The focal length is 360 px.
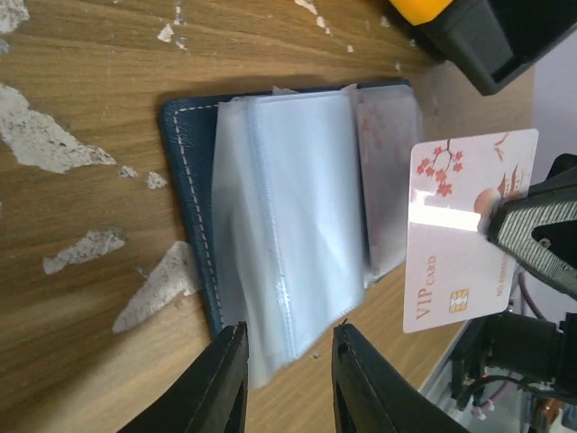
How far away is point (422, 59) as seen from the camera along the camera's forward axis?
22.3cm

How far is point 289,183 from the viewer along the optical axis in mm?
122

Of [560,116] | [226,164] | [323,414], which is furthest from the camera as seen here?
[560,116]

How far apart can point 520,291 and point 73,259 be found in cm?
52.3

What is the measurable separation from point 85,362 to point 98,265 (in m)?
0.026

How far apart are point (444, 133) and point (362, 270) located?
15.0cm

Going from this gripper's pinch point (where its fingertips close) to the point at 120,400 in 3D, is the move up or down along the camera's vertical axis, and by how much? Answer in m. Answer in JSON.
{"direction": "down", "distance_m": 0.017}

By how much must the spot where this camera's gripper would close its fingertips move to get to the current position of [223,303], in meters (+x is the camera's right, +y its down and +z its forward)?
(-0.022, -0.007, 0.020)

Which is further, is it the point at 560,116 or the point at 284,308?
the point at 560,116

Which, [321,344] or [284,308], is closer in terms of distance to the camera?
[284,308]

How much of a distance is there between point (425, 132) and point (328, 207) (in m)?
0.134

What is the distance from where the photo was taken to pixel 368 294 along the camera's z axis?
0.201 meters

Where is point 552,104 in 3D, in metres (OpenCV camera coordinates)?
(0.399, -0.175, 0.527)

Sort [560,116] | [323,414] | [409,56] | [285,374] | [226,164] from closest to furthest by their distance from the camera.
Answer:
[226,164] < [285,374] < [323,414] < [409,56] < [560,116]

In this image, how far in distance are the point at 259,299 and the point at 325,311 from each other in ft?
0.129

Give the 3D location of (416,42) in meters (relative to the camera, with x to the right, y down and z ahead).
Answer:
(0.079, -0.108, 0.214)

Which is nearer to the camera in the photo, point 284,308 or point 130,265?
point 130,265

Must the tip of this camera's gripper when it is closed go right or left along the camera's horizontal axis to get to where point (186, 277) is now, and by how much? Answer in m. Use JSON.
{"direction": "left", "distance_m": 0.033}

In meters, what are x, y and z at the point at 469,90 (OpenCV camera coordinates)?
(0.154, -0.110, 0.296)

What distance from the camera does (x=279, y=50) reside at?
5.19 inches

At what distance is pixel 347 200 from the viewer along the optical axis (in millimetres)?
154

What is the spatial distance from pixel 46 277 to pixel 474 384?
0.409m

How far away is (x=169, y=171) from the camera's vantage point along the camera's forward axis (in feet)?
0.342

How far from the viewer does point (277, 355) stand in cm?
12.7

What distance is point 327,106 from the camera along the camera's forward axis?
13.6 centimetres

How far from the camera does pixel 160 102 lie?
0.327 feet

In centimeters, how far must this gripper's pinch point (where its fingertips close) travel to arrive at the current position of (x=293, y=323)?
3.5
